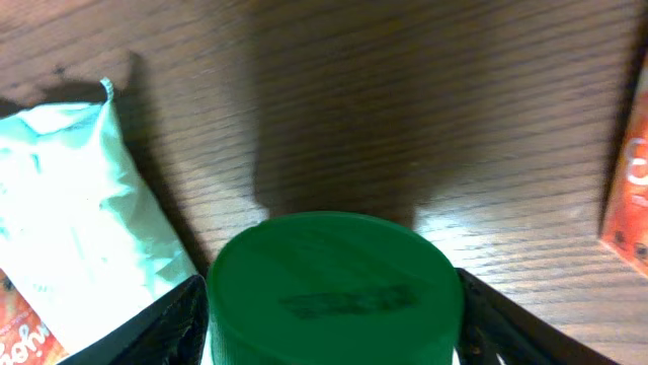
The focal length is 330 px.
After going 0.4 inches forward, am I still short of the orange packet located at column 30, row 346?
Yes

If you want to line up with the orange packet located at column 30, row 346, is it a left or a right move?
Left

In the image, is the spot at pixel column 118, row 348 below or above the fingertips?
Below

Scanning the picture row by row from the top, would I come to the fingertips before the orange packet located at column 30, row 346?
Yes

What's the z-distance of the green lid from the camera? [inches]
3.1 inches

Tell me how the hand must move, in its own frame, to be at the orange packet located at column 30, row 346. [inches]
Left 4.7 inches, down 1.9 inches, forward 0.9 inches

